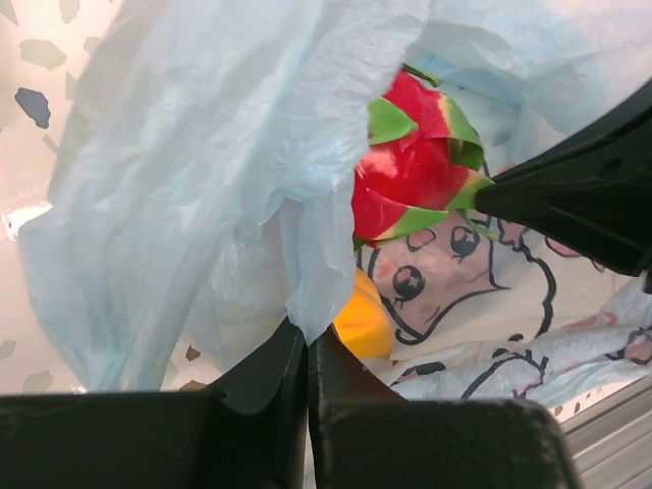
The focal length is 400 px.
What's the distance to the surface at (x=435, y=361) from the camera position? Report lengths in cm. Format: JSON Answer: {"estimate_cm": 26.6}
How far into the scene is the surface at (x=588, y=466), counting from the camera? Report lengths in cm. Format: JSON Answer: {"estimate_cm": 31.9}
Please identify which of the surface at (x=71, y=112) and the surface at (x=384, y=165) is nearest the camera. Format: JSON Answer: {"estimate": "surface at (x=384, y=165)"}
